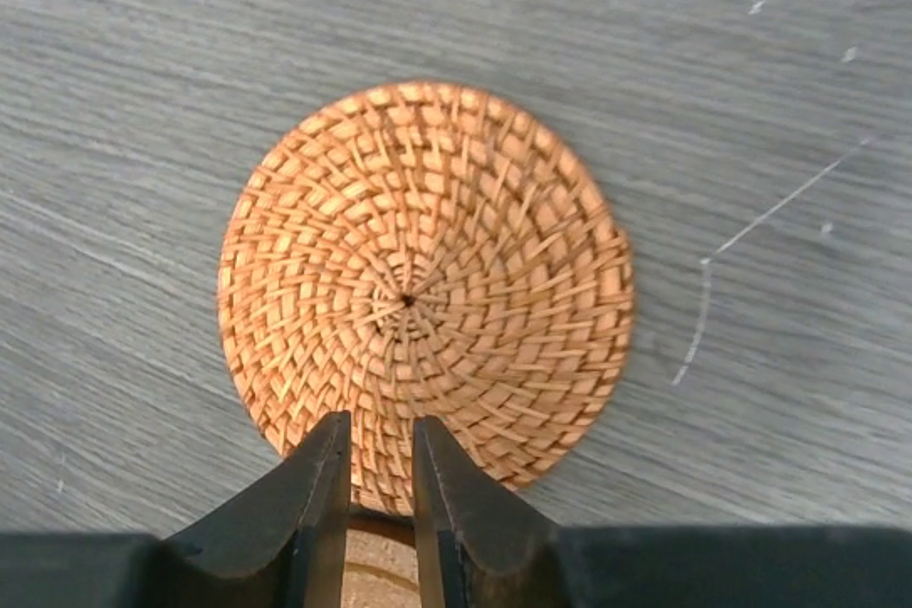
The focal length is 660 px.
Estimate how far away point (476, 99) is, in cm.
15.2
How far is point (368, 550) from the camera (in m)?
0.171
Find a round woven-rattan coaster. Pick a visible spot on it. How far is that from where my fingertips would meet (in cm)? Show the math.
Where the fingertips would meet: pixel (379, 427), depth ≈ 14.9 cm
Round woven-rattan coaster: pixel (425, 261), depth ≈ 16.3 cm
Forward = object depth - fingertip depth = 16.3 - 14.9 = 1.4 cm
Right of the fingertips ≈ 1.1 cm
Down from the fingertips ≈ -3.9 cm
Straight-line distance = √(forward² + right² + down²) = √(1.4² + 1.1² + (-3.9)²) = 4.3 cm
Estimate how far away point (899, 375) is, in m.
0.136
